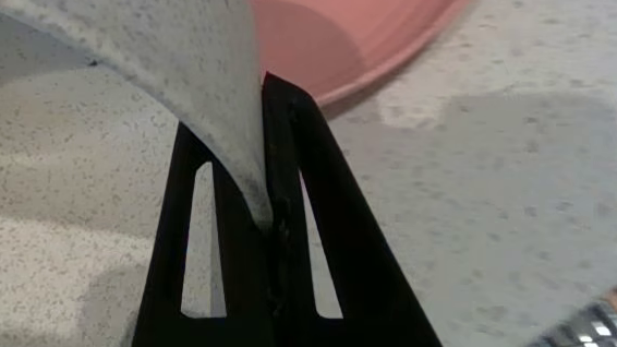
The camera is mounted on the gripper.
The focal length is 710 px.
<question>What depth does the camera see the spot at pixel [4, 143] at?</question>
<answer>~17.9 centimetres</answer>
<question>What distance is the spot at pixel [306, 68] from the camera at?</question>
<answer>~24.6 centimetres</answer>
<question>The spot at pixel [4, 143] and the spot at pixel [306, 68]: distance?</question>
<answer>~10.8 centimetres</answer>
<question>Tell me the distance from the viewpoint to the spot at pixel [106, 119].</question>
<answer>~17.9 centimetres</answer>
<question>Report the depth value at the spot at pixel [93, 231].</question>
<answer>~17.8 centimetres</answer>
